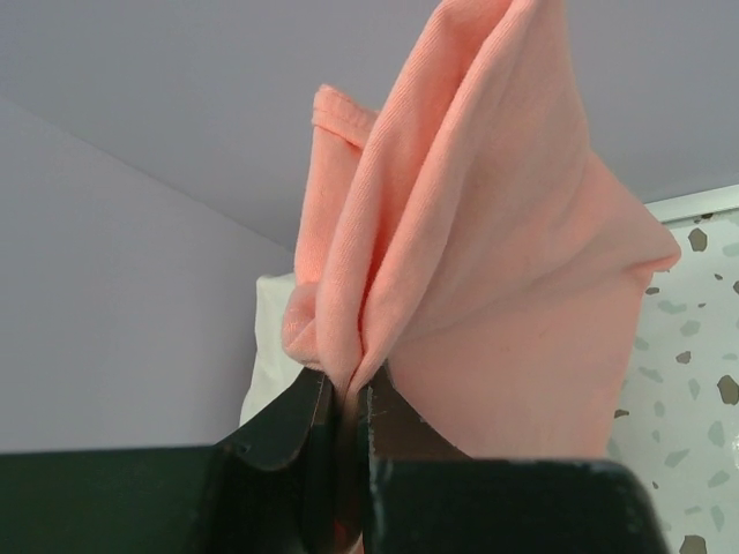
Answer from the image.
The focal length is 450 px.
Question: Find the depth of pixel (540, 156). No need to be exact.
Answer: 15 centimetres.

Question: Roughly how far is pixel (239, 397) from pixel (540, 156) in the actual scene? No need to be exact.
Answer: 42 centimetres.

Question: How far does pixel (412, 256) sit from pixel (328, 282)? No need to be exact.
Answer: 2 centimetres.

Question: I'd like the distance from the camera to pixel (692, 244). No need to be exact.
Answer: 36 centimetres.

Question: I'd like the distance from the camera to pixel (667, 61). No need to be exact.
Answer: 26 centimetres.

